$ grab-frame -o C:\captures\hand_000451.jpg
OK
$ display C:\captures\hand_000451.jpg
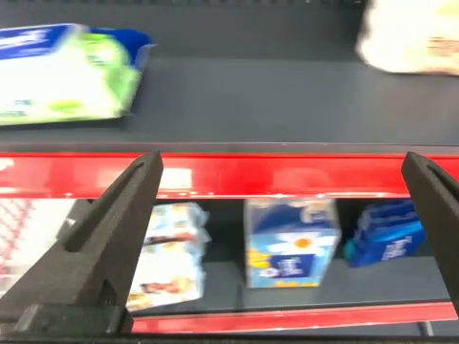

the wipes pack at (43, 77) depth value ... 9.8 in.
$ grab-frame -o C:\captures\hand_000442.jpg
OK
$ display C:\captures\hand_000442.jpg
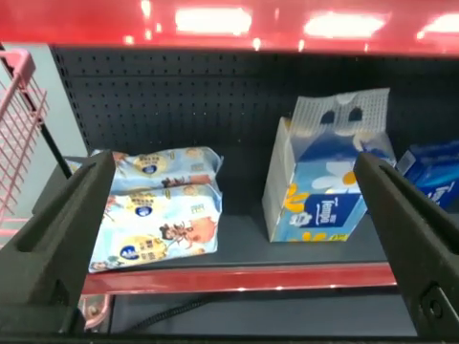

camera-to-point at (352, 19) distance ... 8.1 in.
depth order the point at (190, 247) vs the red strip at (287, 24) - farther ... The point at (190, 247).
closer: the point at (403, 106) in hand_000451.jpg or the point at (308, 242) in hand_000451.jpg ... The point at (403, 106) in hand_000451.jpg.
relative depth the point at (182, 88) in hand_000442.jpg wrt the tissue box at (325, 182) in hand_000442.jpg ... 6.2 in.
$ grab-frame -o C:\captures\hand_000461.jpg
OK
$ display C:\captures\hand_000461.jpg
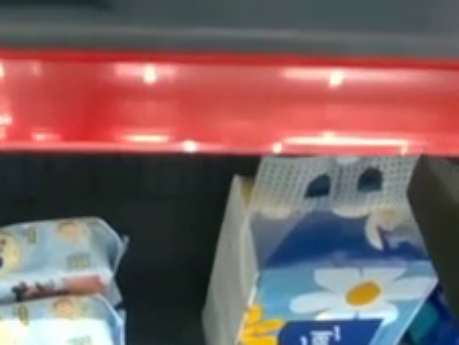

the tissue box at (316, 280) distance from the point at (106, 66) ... 11.2 in.
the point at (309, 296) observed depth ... 19.9 in.
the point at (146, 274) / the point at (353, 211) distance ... 10.1 in.
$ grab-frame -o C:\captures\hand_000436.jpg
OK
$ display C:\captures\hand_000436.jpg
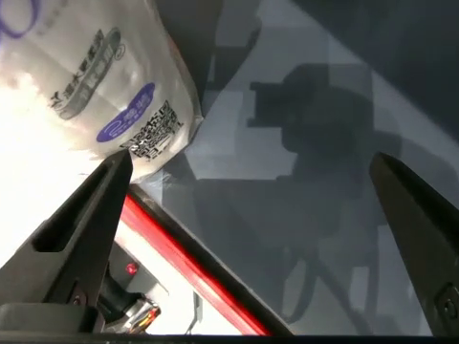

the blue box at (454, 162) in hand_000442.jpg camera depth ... 19.6 in.
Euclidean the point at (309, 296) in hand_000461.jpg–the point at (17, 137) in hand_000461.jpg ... 11.9 in.
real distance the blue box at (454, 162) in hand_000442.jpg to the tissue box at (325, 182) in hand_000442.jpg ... 8.8 in.
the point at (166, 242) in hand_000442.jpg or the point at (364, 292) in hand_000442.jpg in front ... The point at (166, 242) in hand_000442.jpg.
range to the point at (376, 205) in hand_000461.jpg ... 20.5 in.
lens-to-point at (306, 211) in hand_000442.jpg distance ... 18.8 in.
